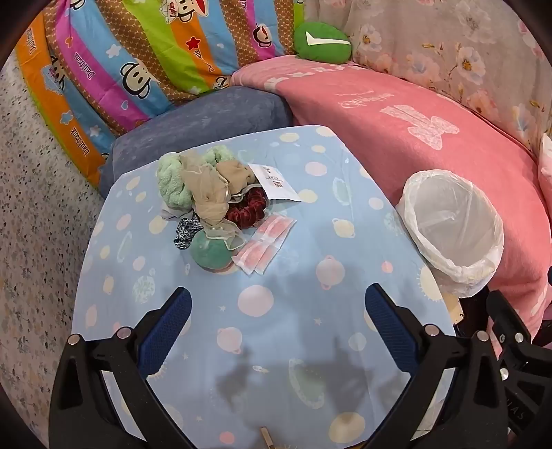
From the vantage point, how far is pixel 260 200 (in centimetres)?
33.5

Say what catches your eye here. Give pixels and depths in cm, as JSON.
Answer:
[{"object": "blue spotted cloth", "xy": [310, 221], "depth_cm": 34.5}, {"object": "bin", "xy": [455, 221], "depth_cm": 38.4}, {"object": "green ball", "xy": [211, 252], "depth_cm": 29.3}, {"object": "white slip", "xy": [274, 181], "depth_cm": 37.3}]

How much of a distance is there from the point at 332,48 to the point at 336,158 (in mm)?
998

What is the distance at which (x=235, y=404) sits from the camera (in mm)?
188

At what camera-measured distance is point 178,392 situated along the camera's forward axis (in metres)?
0.194

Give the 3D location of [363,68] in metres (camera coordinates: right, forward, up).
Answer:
(0.491, 0.888, 0.877)

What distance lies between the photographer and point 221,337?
24.5cm

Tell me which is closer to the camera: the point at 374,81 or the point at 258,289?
the point at 258,289

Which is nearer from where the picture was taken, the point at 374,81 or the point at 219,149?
the point at 219,149

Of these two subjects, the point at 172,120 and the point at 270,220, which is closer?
the point at 270,220

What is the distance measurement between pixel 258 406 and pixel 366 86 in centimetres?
97.8

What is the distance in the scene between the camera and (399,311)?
7.7cm

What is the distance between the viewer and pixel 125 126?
724 mm

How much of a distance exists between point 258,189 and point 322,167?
6.33 inches

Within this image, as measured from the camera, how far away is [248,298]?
0.276 metres

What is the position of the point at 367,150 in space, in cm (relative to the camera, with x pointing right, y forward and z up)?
(25.7, 53.3, 20.8)

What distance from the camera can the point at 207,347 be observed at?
0.236 metres

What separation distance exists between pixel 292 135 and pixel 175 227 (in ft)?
1.196
